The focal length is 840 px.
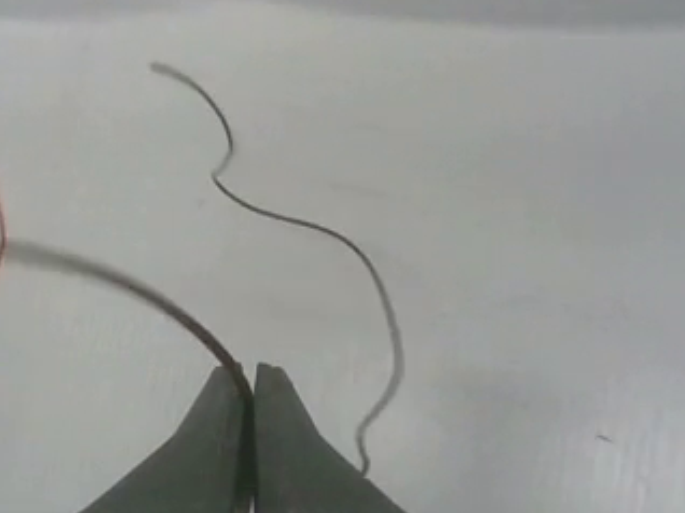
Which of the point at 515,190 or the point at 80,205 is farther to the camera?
the point at 80,205

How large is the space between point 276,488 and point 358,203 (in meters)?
0.319

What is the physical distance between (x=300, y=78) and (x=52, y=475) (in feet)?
0.769

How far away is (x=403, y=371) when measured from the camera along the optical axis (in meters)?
0.385

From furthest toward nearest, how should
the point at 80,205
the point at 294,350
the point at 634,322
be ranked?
the point at 80,205
the point at 294,350
the point at 634,322

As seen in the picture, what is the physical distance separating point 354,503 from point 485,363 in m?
0.301

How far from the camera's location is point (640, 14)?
39.5 cm

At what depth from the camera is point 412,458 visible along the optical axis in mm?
377

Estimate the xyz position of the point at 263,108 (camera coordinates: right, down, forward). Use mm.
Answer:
(-40, -73, 422)

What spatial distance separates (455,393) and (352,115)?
14.1cm

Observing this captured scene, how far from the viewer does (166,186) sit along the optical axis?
424 millimetres

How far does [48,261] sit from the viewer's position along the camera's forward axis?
42.8cm

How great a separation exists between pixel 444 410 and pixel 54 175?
0.235m

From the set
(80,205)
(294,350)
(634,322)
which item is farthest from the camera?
(80,205)

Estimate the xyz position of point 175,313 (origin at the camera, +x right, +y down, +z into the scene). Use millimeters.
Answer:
(-83, 28, 409)

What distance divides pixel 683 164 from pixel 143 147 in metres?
0.255

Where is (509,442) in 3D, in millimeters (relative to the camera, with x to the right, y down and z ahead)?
(72, 81, 371)

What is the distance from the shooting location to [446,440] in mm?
376

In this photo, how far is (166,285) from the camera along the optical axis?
16.30 inches

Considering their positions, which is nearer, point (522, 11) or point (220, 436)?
point (220, 436)

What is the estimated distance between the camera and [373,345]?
39.0 cm

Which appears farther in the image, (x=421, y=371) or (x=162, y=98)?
(x=162, y=98)

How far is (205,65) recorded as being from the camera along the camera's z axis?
17.00 inches
